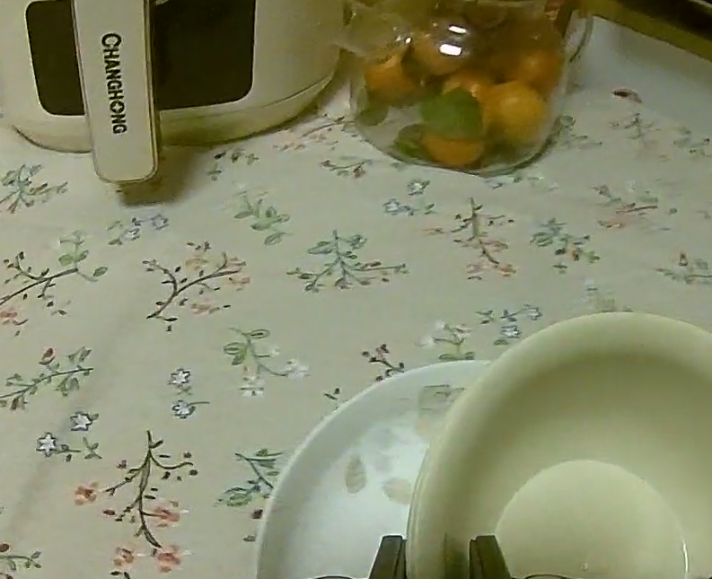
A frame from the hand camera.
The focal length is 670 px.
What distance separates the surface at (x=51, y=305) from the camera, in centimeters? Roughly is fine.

30 cm

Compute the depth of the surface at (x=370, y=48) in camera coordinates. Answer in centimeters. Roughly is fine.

35 cm

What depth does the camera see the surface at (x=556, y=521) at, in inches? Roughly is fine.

7 in

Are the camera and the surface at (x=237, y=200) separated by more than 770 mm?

no

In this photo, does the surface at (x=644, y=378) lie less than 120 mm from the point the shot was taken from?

no

